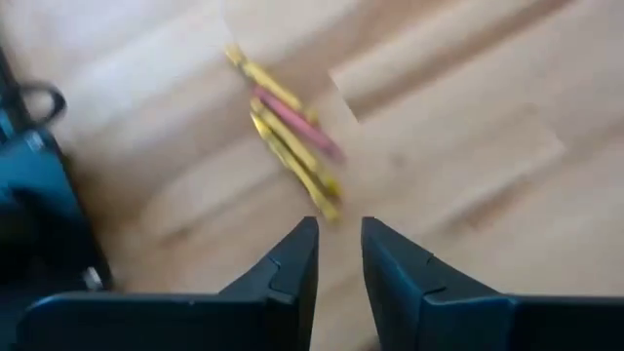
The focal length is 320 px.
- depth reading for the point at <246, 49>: 0.243 meters
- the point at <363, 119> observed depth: 0.230 meters
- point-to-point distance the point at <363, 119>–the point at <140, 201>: 0.173 meters
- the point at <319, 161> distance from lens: 0.226 meters
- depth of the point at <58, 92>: 0.246 meters
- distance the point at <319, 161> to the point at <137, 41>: 0.175 meters
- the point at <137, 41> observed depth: 0.249 meters
